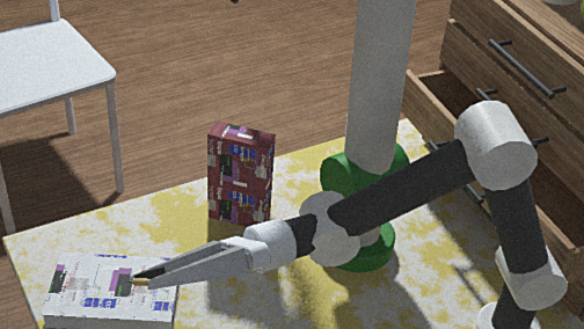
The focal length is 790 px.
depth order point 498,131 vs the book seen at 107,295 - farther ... The book seen at 107,295.
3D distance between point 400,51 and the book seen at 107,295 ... 55.2 centimetres.
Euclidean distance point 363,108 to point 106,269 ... 46.2 centimetres.
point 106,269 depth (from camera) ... 120.5 centimetres.
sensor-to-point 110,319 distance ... 113.4 centimetres.
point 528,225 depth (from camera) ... 99.4 centimetres.
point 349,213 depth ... 105.0 centimetres.
